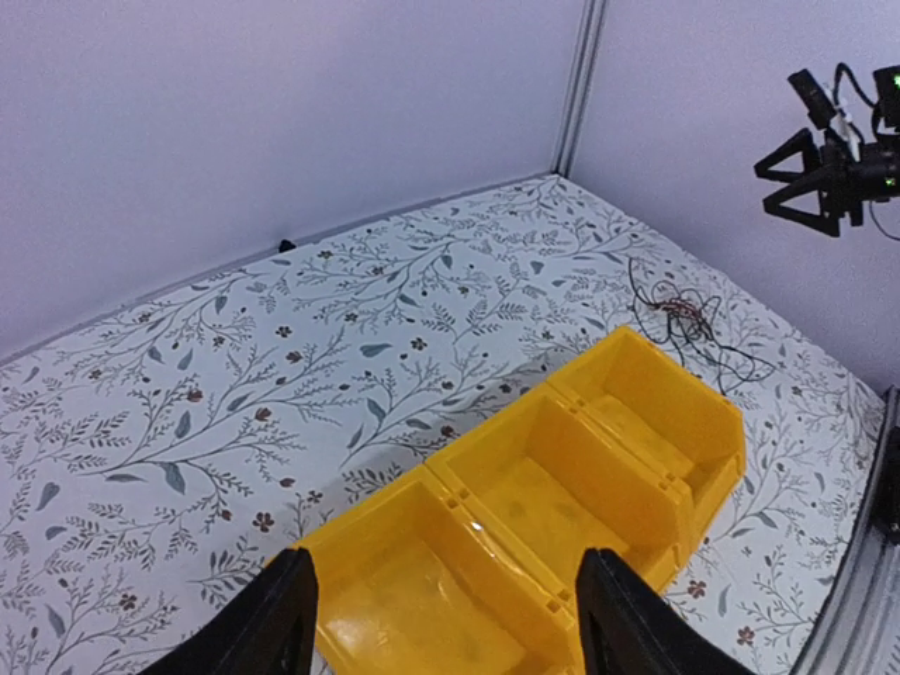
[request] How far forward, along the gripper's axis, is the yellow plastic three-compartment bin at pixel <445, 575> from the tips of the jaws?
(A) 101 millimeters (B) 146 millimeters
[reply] (B)
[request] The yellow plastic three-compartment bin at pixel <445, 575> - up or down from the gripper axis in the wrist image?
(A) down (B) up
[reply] (A)
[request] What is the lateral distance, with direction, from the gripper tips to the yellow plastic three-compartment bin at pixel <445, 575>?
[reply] 1 millimeter left
